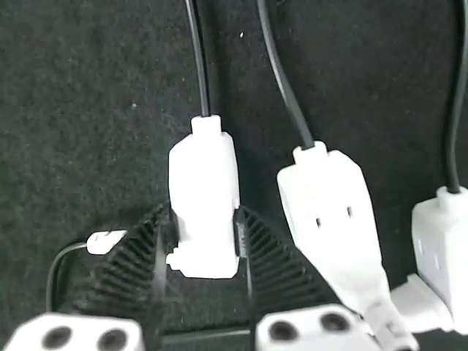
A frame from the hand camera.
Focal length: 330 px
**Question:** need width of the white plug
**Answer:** 0.026 meters

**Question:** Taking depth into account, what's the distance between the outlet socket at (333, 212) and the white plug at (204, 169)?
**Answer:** 0.048 meters

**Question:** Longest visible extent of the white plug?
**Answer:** 0.060 meters

